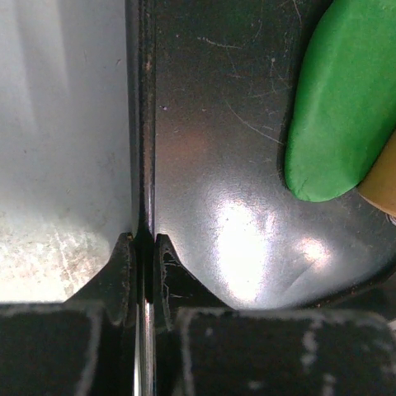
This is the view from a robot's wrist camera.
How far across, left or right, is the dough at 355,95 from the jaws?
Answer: right 9.2 centimetres
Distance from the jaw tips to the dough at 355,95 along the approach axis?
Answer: about 5.2 centimetres
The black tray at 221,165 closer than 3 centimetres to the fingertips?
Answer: no
